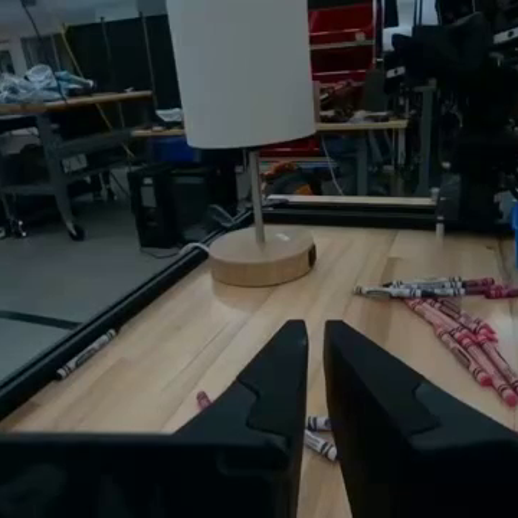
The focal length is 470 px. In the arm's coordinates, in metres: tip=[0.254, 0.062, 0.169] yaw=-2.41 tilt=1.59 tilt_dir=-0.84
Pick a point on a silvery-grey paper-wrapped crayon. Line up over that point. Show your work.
Silvery-grey paper-wrapped crayon: pixel (82, 357)
Where the gripper would land: below the image
Offset right in the image ≈ -0.205 m
Offset up in the image ≈ 0.288 m
Image right, in the arm's axes = (cos(yaw), sin(yaw)) = (cos(-2.41), sin(-2.41)) = (-0.744, -0.668)
Image up, in the arm's axes = (-sin(yaw), cos(yaw)) = (0.668, -0.744)
Move = offset right × image right + offset up × image up = -0.205 × (-0.744, -0.668) + 0.288 × (0.668, -0.744) = (0.345, -0.077) m
Target = tip + move = (0.254, 0.062) + (0.345, -0.077) = (0.599, -0.015) m
Distance to move = √(0.345² + (-0.077)²) = 0.353 m
Lined up to begin with (within 0.02 m)? 0.353 ≥ 0.02, so no
